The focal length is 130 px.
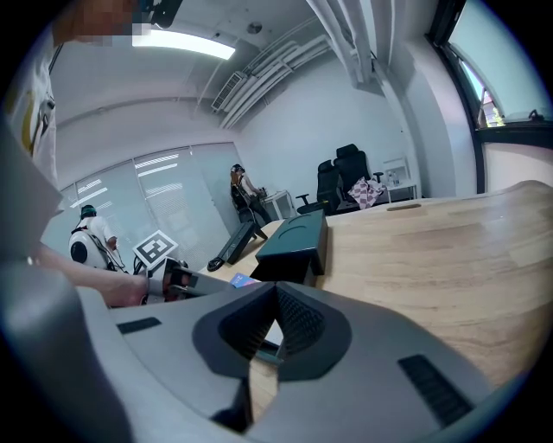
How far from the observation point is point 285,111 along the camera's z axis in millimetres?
2180

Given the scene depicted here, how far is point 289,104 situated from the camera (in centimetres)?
208.0

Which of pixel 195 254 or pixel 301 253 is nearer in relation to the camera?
pixel 301 253

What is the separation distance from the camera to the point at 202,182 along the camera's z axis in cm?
240.5

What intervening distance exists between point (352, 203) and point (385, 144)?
3.598 ft

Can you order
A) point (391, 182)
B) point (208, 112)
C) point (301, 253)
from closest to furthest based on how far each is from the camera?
1. point (301, 253)
2. point (391, 182)
3. point (208, 112)

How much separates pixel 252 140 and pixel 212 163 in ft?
3.69

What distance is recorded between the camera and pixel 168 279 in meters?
0.17

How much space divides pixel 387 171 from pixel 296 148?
167.2 cm

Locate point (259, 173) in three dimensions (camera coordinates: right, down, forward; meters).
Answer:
(-0.418, -1.125, 3.173)

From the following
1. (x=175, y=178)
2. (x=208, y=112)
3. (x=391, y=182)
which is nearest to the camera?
(x=391, y=182)

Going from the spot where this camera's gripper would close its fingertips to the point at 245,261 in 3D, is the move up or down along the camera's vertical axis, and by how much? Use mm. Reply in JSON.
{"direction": "down", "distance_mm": 107}

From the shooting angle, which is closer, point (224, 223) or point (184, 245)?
point (184, 245)

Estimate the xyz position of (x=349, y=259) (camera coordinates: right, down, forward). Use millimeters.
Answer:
(166, 93, 266)

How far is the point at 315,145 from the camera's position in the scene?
217.0cm

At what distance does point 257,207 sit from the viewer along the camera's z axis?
2513mm

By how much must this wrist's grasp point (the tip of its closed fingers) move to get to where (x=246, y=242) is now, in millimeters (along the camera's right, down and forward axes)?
(-114, 47, 413)

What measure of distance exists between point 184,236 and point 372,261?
2.61 m

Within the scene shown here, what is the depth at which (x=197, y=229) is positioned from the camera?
2.24 meters

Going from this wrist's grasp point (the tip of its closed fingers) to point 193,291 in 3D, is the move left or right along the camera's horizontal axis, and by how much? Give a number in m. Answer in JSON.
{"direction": "left", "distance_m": 0.121}

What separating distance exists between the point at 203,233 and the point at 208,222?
22.9cm

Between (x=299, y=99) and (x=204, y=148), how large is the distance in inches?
86.91

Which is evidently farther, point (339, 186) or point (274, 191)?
point (274, 191)

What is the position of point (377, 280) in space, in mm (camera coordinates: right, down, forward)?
(177, 110, 182)

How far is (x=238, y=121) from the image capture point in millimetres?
2936

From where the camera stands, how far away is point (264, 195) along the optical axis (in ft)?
9.17

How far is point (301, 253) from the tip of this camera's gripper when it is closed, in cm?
15.8
